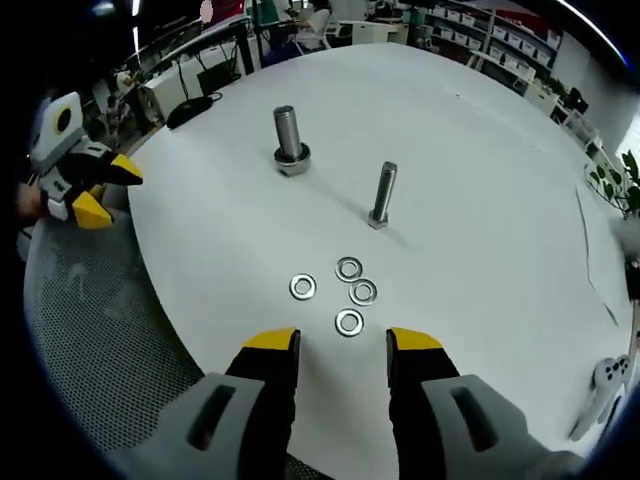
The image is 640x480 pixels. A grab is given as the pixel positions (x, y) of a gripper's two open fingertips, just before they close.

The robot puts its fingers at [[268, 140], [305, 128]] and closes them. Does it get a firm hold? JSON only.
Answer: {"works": true}

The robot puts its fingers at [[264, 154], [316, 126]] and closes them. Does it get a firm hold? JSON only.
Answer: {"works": true}

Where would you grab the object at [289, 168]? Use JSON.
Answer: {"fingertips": [[262, 138], [315, 141]]}

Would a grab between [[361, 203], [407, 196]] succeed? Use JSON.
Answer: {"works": true}

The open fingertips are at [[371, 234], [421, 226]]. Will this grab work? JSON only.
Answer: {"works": false, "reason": "misses"}

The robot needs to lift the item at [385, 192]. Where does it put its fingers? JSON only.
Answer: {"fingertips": [[370, 208], [395, 187]]}

